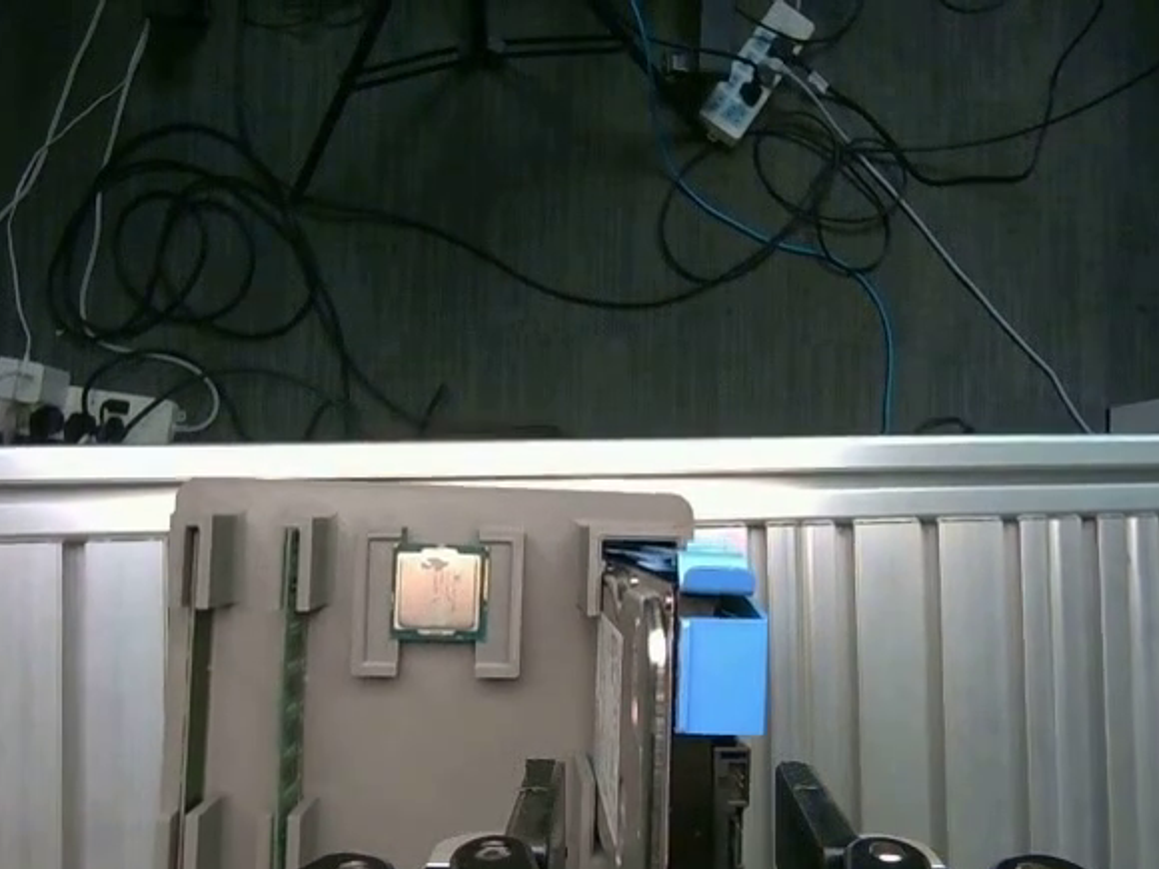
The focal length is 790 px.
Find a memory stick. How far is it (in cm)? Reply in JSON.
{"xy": [290, 680], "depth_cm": 29.4}
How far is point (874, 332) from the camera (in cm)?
122.6
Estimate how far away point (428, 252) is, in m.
1.152
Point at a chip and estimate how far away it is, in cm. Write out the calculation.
Location: (440, 592)
Edges: (439, 546), (439, 640)
Apparent size = 640 − 546 = 94 px
Real size ≈ 3.7 cm
Distance from the camera = focal length × real size ÷ apparent size = 790 × 3.7 ÷ 94 = 31.1 cm
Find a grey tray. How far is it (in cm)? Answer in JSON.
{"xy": [386, 800], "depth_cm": 31.2}
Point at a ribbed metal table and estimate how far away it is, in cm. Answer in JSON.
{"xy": [984, 680], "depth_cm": 35.2}
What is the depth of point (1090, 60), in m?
1.280
